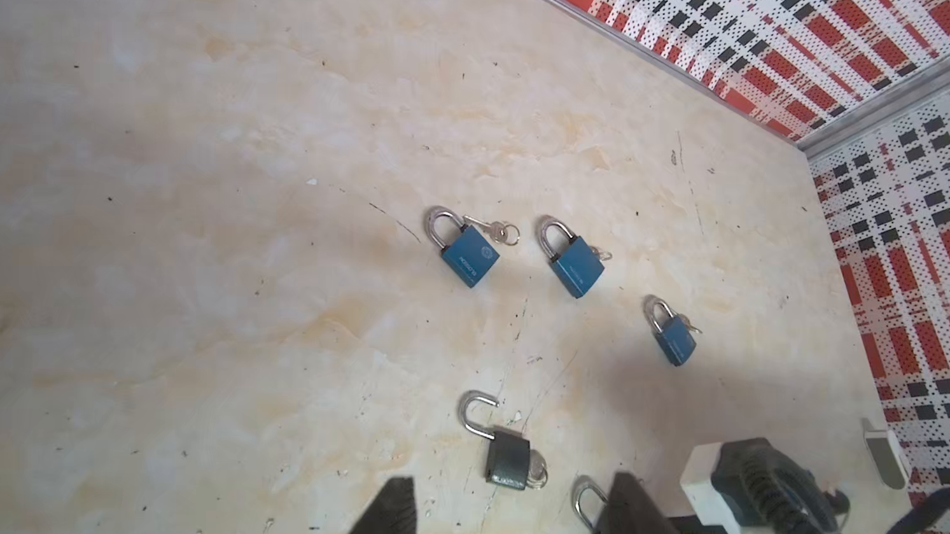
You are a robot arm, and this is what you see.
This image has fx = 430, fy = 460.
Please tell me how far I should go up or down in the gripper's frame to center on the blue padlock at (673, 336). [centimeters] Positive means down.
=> 17.0
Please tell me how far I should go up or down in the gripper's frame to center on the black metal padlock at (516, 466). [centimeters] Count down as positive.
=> 17.2
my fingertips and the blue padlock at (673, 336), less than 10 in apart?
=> No
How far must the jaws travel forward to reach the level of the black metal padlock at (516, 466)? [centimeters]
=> 14.8
